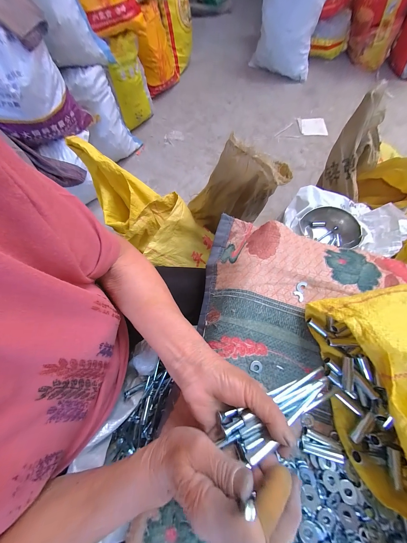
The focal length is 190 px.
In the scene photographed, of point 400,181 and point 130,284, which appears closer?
point 130,284

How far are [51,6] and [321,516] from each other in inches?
47.98

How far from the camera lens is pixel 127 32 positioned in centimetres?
75.8

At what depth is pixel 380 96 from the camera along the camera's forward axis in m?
0.54

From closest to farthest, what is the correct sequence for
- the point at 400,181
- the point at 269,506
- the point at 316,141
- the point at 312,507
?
the point at 269,506 → the point at 312,507 → the point at 400,181 → the point at 316,141

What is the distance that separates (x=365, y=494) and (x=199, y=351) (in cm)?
25.1

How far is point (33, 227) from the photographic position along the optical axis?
0.15 meters

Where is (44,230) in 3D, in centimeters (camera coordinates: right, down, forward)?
(-13.0, -3.4, 15.5)

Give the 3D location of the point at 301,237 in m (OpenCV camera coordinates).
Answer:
(0.191, -0.066, 0.369)

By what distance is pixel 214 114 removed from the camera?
1154 millimetres

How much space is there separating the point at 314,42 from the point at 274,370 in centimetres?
188.9

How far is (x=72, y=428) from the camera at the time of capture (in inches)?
9.64

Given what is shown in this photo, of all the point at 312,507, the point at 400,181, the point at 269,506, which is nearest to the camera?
the point at 269,506

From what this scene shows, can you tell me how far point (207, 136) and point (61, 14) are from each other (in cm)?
65.8

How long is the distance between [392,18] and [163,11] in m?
1.23

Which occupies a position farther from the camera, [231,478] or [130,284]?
[130,284]

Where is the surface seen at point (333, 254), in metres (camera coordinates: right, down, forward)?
(0.230, -0.029, 0.337)

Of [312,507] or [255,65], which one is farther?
[255,65]

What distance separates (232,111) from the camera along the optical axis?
3.820 feet

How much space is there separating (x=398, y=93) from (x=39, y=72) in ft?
5.82

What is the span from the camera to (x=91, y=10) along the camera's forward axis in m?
0.65

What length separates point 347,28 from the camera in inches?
44.51

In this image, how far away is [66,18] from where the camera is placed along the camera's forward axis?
582mm
